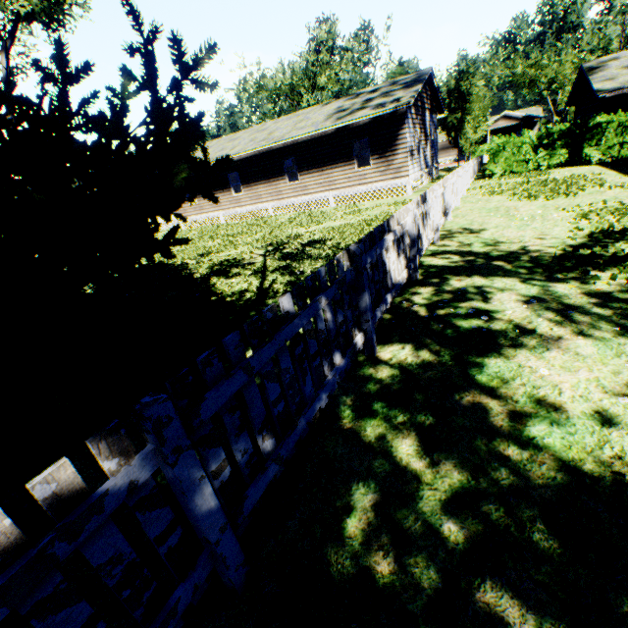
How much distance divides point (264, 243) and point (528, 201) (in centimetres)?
976

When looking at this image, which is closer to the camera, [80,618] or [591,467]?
[80,618]

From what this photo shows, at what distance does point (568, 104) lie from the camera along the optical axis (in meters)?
26.2

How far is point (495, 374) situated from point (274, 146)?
21.4m

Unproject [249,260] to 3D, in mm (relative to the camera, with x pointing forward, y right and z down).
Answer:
(11000, -2252, -1873)

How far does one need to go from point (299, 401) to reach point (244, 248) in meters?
11.6

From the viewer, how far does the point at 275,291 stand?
6.93 metres

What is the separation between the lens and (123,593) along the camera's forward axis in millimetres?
1392

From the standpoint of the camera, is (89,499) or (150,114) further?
(150,114)

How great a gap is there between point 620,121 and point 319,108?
16653mm

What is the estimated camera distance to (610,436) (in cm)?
239

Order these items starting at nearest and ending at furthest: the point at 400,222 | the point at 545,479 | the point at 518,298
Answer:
the point at 545,479 < the point at 518,298 < the point at 400,222

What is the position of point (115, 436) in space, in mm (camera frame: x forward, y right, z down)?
(1340, -848, 521)

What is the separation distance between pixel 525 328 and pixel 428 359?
134cm

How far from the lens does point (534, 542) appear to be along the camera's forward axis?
188 centimetres

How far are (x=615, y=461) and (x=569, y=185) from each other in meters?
12.5

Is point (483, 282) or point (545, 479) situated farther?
point (483, 282)

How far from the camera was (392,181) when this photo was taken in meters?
18.2

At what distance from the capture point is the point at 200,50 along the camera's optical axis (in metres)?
1.92

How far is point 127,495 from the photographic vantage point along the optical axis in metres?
1.35

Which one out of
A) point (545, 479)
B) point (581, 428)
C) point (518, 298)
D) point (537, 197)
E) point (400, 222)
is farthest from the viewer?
point (537, 197)

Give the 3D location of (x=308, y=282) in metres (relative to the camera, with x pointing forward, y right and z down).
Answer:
(2.69, -0.05, -0.27)

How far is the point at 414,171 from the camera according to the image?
18.8 metres
